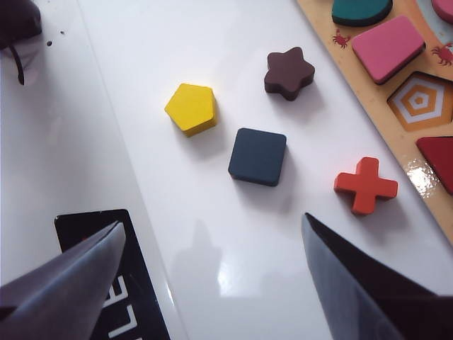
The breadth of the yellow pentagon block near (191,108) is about 3 cm.
